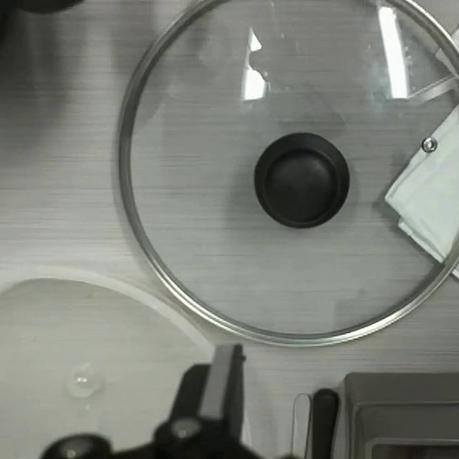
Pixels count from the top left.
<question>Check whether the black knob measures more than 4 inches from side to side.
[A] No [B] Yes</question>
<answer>[A] No</answer>
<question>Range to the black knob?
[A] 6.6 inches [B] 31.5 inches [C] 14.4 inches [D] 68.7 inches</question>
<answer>[C] 14.4 inches</answer>
